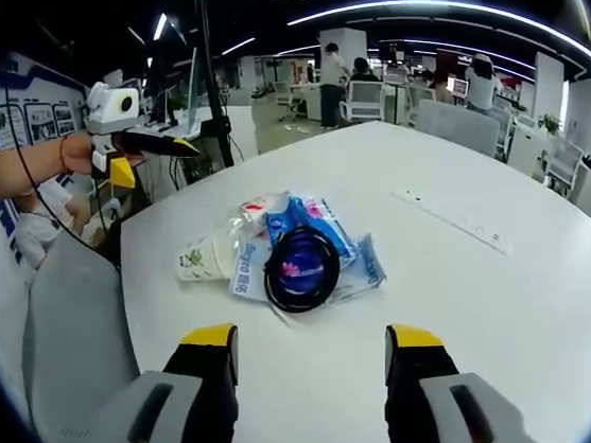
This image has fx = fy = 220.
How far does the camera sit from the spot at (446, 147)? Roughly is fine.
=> Approx. 27 inches.
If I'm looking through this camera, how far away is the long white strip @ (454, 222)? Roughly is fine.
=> Approx. 14 inches.
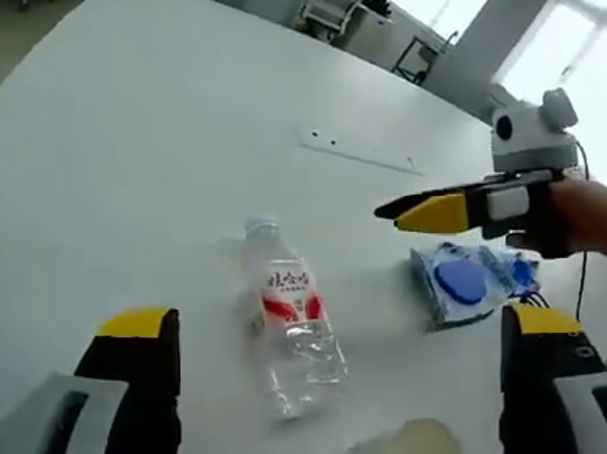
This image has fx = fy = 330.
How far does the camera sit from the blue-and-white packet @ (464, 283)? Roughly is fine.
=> Approx. 16 inches.
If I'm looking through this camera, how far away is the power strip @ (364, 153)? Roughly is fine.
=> Approx. 22 inches.
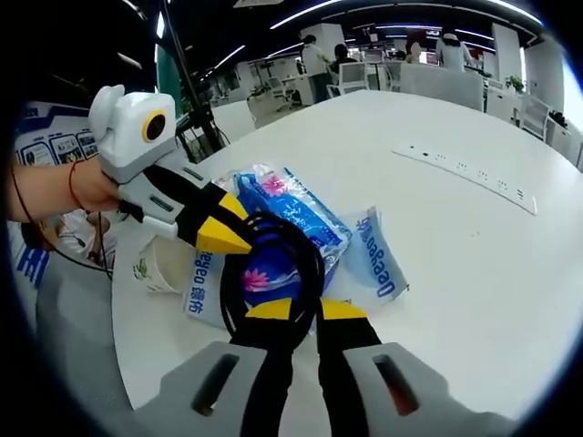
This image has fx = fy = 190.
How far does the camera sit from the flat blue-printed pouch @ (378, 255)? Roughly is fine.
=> Approx. 6 inches.
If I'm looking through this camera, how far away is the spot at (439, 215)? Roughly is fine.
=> Approx. 7 inches.
